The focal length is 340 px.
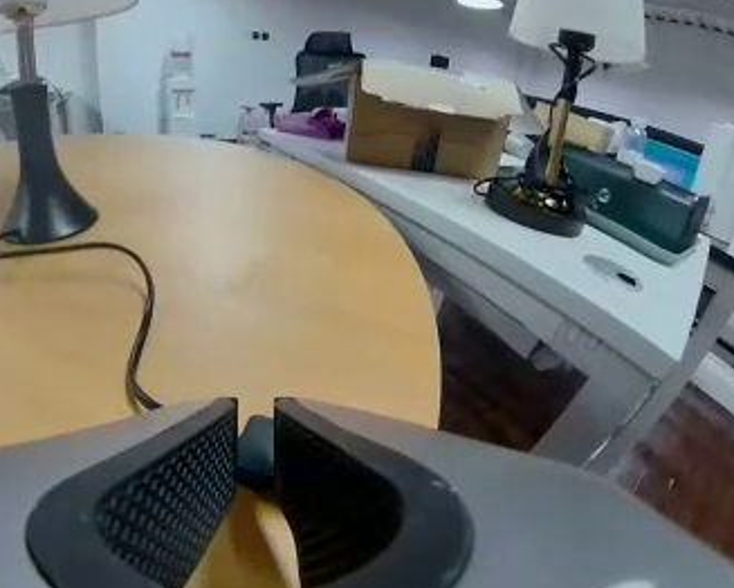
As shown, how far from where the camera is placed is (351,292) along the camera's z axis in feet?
0.822

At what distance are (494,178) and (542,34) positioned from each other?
0.185 metres

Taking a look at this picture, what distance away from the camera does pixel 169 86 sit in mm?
2537

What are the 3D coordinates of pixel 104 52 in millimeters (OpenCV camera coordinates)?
(-2415, -2339, 2058)

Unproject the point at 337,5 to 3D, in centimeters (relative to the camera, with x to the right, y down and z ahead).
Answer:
(-11.5, -350.3, 331.0)

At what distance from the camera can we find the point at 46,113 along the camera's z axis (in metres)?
0.169

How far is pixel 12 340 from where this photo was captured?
4.91 inches

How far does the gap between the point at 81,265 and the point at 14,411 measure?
0.133 m

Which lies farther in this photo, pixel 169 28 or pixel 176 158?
pixel 169 28

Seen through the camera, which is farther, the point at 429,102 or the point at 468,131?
the point at 468,131

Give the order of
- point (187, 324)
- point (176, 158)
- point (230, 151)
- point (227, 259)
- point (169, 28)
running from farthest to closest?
point (169, 28)
point (230, 151)
point (176, 158)
point (227, 259)
point (187, 324)

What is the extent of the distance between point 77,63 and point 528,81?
657.6 cm

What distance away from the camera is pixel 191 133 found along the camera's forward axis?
114.69 inches

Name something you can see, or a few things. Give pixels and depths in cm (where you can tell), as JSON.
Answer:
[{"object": "table", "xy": [272, 232], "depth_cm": 30.3}, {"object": "desk", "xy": [586, 277]}, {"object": "cord", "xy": [147, 306]}]

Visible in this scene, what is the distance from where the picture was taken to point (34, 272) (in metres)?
0.170

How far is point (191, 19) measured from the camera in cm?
248.4

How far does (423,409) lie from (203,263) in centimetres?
18.1

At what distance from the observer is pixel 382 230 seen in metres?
0.358
